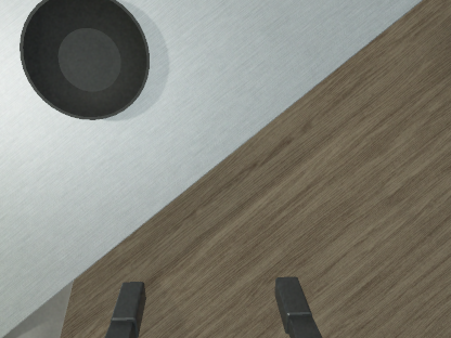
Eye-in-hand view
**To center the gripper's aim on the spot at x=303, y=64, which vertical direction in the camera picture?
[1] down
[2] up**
2

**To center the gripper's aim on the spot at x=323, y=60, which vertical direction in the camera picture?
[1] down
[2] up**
2

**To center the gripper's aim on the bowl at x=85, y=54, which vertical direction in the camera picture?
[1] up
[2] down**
1

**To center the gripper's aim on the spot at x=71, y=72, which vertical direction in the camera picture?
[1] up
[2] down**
1

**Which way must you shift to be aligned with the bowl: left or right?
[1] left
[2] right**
1

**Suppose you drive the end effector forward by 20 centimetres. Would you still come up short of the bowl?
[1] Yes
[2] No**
1

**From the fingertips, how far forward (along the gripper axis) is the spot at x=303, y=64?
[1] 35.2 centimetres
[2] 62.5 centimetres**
1

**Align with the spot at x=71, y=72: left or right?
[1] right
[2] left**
2

